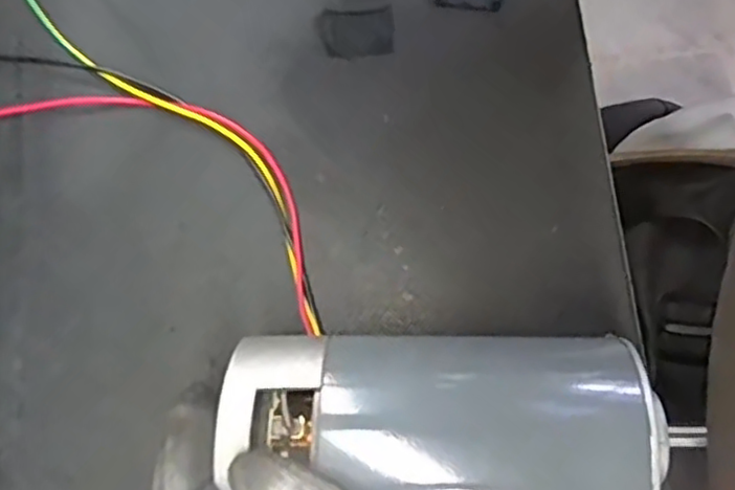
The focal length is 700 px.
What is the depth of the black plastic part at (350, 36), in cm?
37.0
